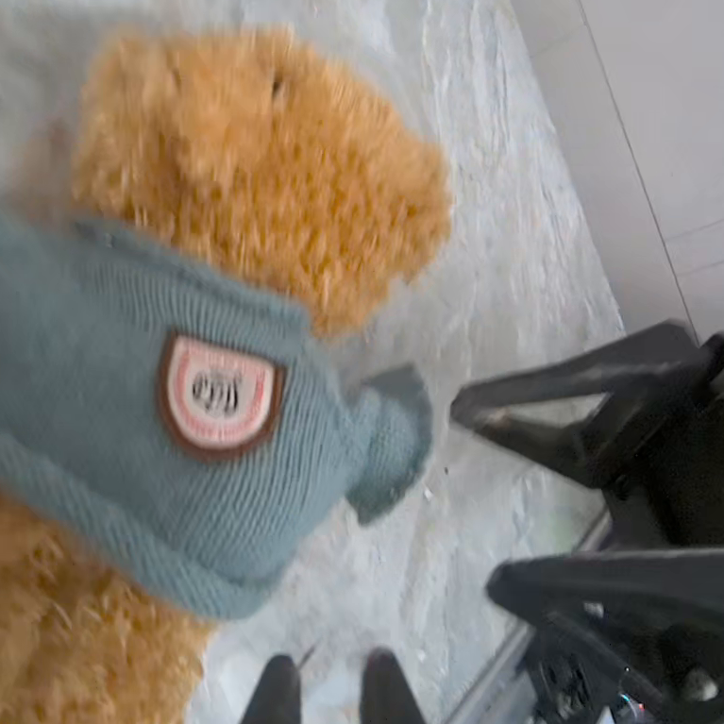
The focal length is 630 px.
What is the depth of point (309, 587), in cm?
30.4
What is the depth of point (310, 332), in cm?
20.7
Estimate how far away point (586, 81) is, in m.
0.703
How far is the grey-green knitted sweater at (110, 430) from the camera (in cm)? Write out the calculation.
Physical size ≈ 7.5 cm
Edges: (63, 525), (195, 260)
Apparent size = √((195 − 63)² + (525 − 260)²) = 296 px
Distance from the camera = focal length × physical size ÷ apparent size = 630 × 7.5 ÷ 296 = 16.0 cm
